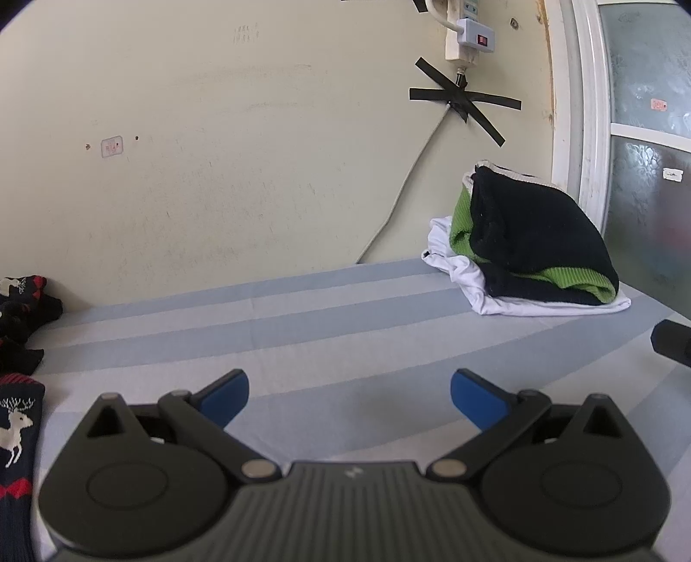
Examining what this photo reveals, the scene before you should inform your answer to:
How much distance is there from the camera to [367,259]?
1.612 ft

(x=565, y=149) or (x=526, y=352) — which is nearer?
(x=526, y=352)

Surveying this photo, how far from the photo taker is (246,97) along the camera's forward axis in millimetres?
344

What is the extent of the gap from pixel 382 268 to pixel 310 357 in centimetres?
21.5

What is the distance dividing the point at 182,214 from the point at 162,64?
0.718 ft

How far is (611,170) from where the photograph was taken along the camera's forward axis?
16.64 inches

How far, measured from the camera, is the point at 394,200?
1.533 ft

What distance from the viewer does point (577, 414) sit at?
7.0cm

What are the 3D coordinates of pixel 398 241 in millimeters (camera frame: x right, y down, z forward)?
(72, -86, 497)

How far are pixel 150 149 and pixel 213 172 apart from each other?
9.8cm

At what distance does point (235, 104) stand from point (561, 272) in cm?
44.4

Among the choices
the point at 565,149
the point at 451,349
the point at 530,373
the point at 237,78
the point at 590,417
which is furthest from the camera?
the point at 565,149

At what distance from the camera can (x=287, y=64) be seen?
33.9 cm

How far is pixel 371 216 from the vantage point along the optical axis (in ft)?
1.530

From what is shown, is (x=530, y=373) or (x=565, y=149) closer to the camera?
(x=530, y=373)

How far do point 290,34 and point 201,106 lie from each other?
0.155 meters

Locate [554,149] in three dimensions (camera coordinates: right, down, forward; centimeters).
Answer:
(41.8, -30.2, 51.7)

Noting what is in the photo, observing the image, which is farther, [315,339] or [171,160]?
[171,160]

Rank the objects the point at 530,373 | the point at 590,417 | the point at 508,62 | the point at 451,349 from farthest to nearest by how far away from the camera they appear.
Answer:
the point at 508,62, the point at 451,349, the point at 530,373, the point at 590,417

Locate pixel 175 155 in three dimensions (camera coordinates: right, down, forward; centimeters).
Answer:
(-23.2, -18.4, 34.6)

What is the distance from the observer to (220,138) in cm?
35.6

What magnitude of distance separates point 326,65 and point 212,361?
0.394 metres

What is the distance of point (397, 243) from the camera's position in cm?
49.7
